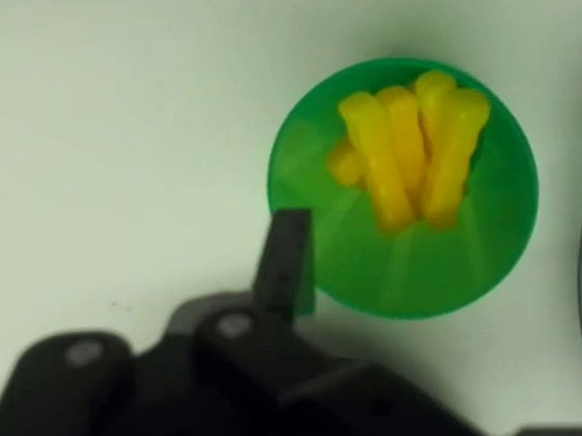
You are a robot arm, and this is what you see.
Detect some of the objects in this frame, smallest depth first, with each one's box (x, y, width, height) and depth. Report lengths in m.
- green bowl: [268, 59, 269, 260]; 0.272 m
- yellow toy french fries: [326, 70, 164, 164]; 0.276 m

